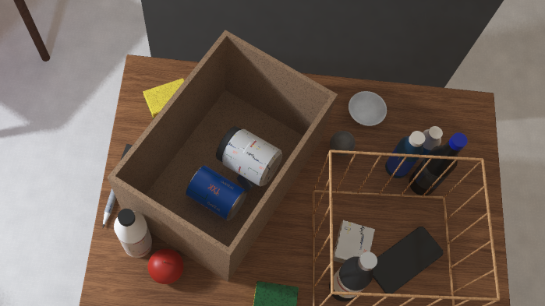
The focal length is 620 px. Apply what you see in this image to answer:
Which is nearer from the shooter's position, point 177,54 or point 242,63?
point 242,63

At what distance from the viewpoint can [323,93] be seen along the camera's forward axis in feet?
3.953

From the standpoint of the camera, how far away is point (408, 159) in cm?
128.2

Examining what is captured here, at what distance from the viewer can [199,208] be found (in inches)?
51.54

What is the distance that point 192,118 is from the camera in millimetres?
1325

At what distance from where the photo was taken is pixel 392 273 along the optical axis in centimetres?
128.1

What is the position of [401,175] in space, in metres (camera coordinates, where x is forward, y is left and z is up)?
(1.364, -0.284, -0.050)

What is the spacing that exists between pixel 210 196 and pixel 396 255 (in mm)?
410

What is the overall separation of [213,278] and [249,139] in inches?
11.62

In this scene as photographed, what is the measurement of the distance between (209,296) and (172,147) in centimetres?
32.0

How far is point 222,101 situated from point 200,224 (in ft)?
0.976

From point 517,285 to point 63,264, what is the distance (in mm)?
1425

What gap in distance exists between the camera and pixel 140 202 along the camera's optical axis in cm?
110.7

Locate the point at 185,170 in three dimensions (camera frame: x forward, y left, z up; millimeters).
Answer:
(1341, 190, -37)

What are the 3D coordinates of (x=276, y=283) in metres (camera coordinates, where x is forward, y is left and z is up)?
(1.236, -0.008, -0.264)

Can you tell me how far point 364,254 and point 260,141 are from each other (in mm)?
314

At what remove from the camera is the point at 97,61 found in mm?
2164

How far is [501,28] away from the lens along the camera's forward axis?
2369 millimetres

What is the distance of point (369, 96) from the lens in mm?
1444
